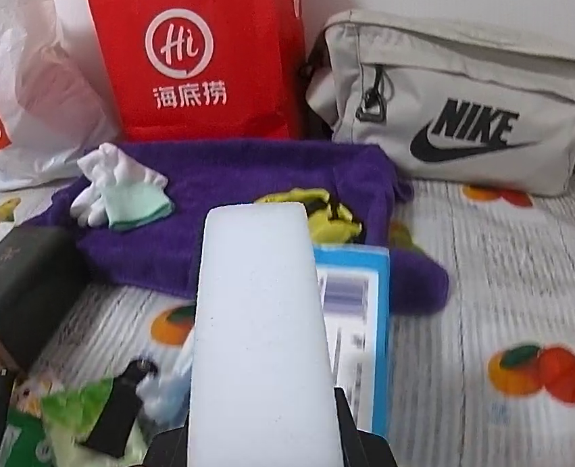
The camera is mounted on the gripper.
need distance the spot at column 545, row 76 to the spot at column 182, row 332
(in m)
0.45 m
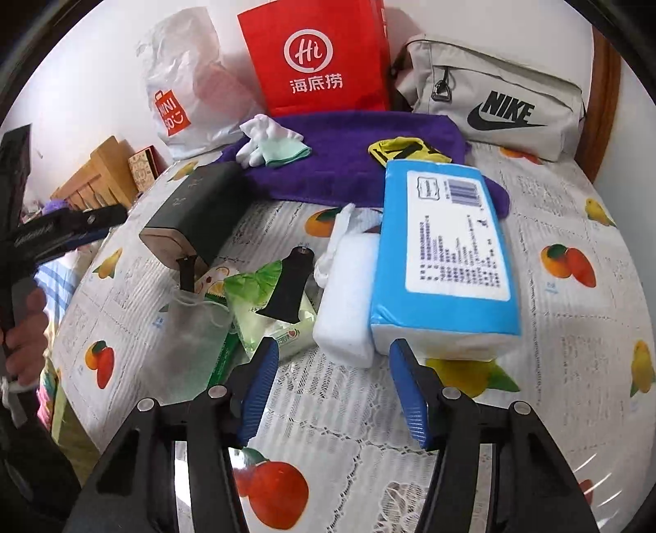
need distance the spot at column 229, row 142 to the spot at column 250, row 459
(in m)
0.51 m
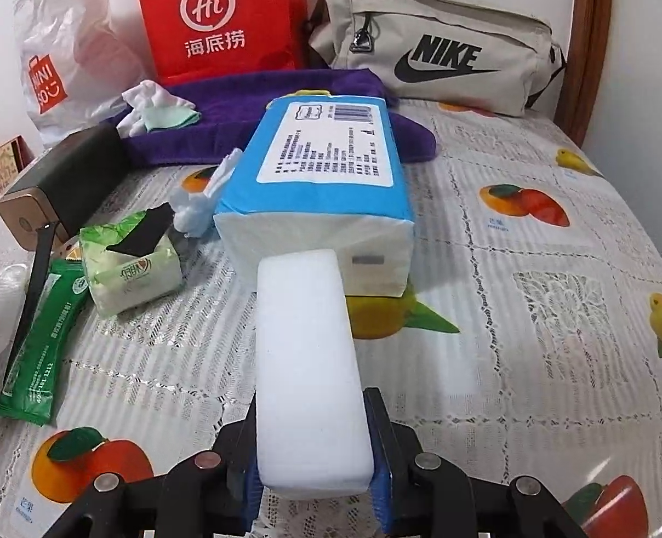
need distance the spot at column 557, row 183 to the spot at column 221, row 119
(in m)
0.38 m
